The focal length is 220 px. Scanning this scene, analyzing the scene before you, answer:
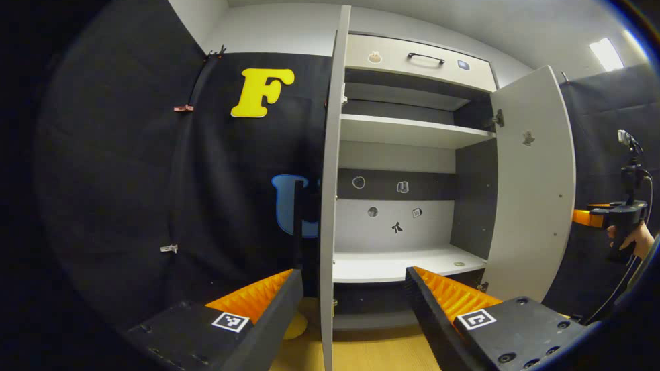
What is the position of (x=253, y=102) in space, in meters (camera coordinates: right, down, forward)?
(-0.366, -0.428, 0.886)

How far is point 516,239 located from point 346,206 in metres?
0.58

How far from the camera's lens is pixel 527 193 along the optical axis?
1.193 ft

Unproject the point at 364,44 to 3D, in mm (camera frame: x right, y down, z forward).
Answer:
(90, -467, 497)

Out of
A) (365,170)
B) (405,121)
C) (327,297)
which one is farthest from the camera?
(365,170)

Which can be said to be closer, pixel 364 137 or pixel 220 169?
pixel 364 137

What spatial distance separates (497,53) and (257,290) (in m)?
2.29

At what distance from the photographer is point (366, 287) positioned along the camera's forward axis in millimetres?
762

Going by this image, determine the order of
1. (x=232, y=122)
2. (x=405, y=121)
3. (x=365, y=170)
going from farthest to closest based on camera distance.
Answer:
(x=232, y=122) > (x=365, y=170) > (x=405, y=121)

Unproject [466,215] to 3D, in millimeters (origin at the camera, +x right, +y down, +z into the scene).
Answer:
(491, 133, 664)

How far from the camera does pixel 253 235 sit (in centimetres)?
90.5

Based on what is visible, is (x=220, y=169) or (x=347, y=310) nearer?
(x=347, y=310)

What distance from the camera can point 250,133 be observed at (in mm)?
894

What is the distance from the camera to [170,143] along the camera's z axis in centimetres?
74.8

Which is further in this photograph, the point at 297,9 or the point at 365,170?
the point at 297,9

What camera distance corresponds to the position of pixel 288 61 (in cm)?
91.4

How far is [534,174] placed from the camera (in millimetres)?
338

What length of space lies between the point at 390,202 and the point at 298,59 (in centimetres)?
91.0

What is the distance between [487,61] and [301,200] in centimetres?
97.9

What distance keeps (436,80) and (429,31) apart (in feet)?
3.92

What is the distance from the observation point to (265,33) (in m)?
0.95

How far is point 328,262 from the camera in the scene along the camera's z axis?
0.701 feet

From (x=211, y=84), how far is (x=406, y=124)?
3.106ft
